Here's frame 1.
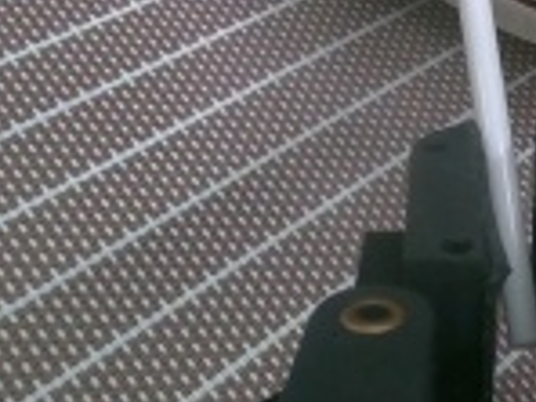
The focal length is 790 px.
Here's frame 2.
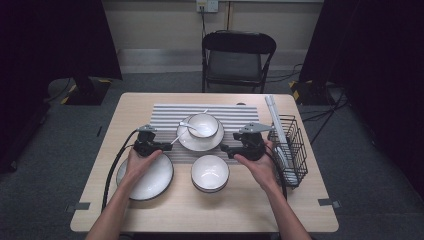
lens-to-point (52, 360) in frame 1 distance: 12 cm
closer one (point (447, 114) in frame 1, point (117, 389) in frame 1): point (117, 389) in frame 1
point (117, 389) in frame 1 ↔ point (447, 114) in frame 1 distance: 7 cm
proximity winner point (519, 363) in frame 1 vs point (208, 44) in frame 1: point (519, 363) in frame 1
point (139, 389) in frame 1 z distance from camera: 12 cm
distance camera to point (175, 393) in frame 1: 12 cm
